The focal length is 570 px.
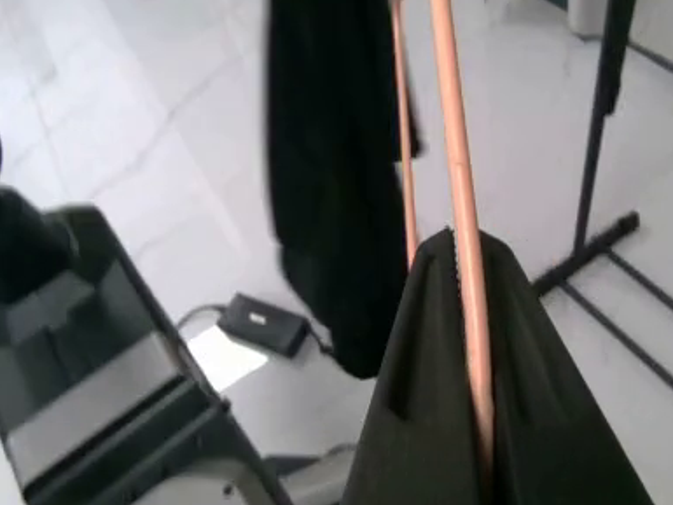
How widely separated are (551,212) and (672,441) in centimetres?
62.9

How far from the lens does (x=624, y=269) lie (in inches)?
49.37

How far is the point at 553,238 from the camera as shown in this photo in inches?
53.76

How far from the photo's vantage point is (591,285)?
126.2cm

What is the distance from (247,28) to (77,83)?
671 millimetres

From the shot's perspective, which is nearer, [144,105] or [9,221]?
[9,221]

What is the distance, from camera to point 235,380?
1.315m

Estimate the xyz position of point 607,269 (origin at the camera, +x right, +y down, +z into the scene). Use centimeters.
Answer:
(64.6, 4.1, 127.4)

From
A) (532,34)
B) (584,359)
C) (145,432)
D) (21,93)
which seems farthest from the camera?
(21,93)

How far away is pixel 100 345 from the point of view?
48.0 centimetres

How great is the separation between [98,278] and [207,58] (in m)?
1.806

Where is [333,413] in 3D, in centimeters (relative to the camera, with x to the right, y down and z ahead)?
(-0.4, 34.0, 120.2)

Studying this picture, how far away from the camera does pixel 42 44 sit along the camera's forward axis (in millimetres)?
2535

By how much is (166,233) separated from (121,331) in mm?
1213

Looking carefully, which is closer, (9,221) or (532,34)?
(9,221)

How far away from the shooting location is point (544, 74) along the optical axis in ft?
5.662

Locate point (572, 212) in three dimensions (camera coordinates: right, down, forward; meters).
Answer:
(0.609, -0.105, 1.396)

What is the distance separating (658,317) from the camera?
3.845 feet

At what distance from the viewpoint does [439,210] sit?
1.504 m

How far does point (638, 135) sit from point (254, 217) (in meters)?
1.101

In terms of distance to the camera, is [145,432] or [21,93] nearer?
[145,432]

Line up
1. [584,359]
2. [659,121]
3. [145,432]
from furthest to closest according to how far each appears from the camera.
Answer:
[659,121] → [584,359] → [145,432]

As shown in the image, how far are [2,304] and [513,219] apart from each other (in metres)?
1.193
